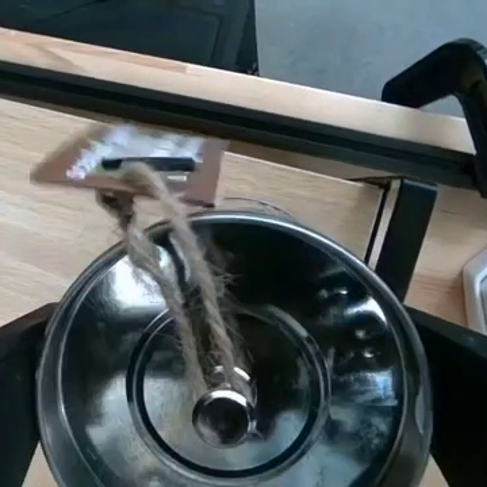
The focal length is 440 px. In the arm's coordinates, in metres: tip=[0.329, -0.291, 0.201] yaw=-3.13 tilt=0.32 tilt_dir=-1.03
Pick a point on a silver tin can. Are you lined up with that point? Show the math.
Silver tin can: at (230, 365)
Going straight down, the gripper lands at: (232, 318)
Error right in the picture ≈ 0.001 m
Error up in the picture ≈ -0.002 m
Picture right, in the arm's axes = (cos(yaw), sin(yaw)) = (cos(-3.13), sin(-3.13)) = (-1.000, -0.012)
Picture up, in the arm's axes = (-sin(yaw), cos(yaw)) = (0.012, -1.000)
Move = error right × picture right + error up × picture up = 0.001 × (-1.000, -0.012) + (-0.002) × (0.012, -1.000) = (-0.001, 0.002) m
New position = tip + move = (0.329, -0.291) + (-0.001, 0.002) = (0.328, -0.289) m
Length of the move = √((-0.001)² + 0.002²) = 0.002 m
Lined up (within 0.02 m)? 0.002 < 0.02, so yes
